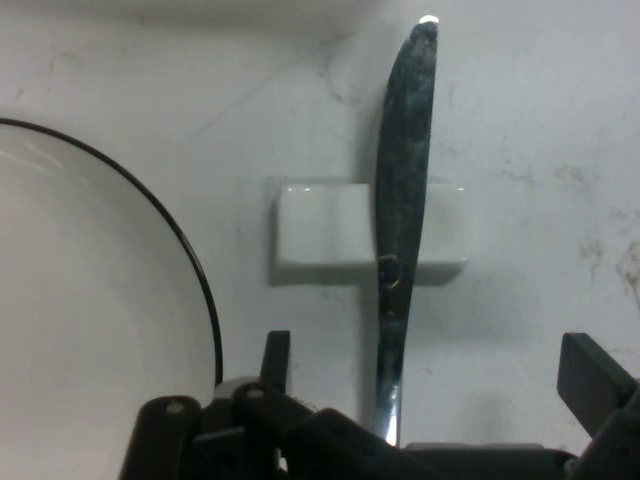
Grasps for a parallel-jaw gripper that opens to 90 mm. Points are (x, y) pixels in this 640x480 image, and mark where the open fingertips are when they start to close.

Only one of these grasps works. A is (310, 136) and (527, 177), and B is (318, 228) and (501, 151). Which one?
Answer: A

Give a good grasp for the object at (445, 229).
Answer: [[318, 151], [505, 228]]

